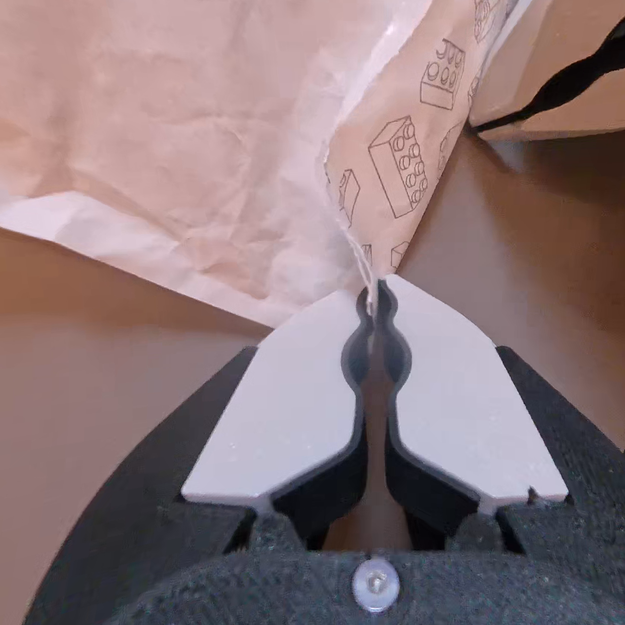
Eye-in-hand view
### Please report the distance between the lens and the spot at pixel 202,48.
114 mm

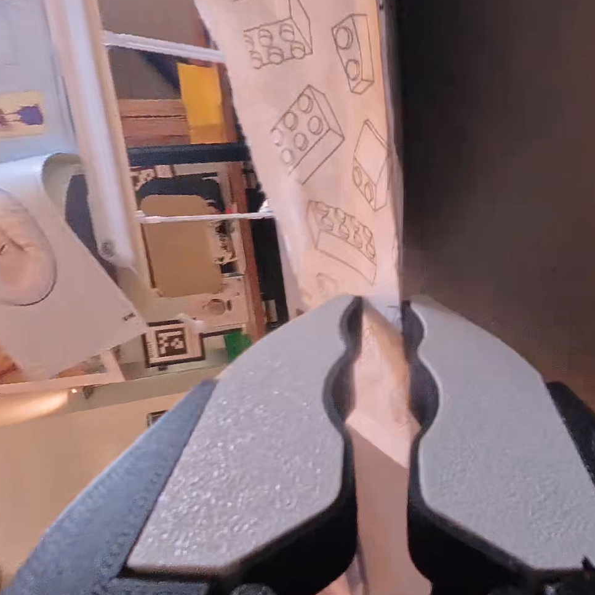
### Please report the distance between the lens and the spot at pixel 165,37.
2299 mm

